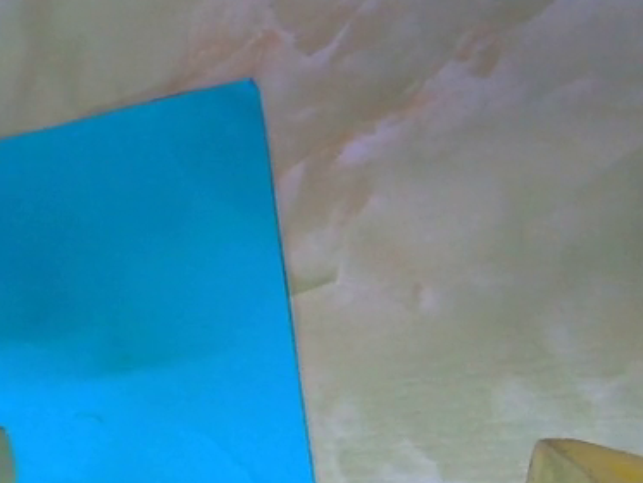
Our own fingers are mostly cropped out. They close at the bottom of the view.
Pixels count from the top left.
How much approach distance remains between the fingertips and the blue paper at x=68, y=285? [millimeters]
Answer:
109 millimeters
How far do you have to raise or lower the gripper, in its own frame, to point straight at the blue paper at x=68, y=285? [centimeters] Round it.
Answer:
3 centimeters down
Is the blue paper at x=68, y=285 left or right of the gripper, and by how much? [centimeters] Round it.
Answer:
6 centimeters left
